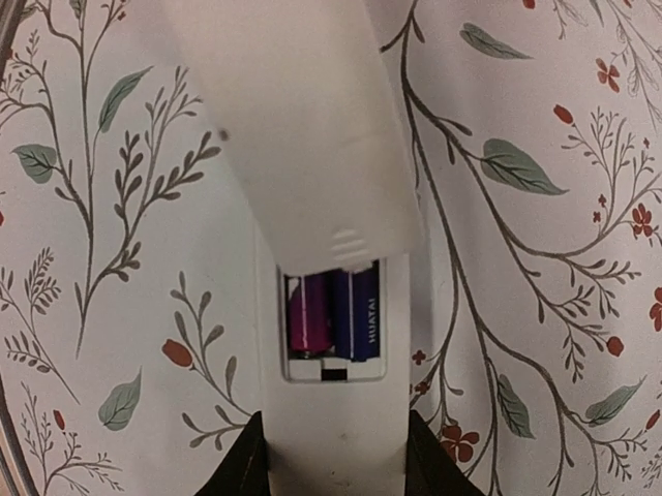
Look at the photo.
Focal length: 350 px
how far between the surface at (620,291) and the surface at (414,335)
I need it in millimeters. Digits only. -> 78
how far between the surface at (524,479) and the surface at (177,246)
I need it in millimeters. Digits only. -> 141
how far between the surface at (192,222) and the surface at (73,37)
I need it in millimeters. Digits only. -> 108
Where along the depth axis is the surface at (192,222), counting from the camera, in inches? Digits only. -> 3.9
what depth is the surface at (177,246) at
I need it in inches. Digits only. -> 3.9
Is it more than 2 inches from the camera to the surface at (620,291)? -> Yes
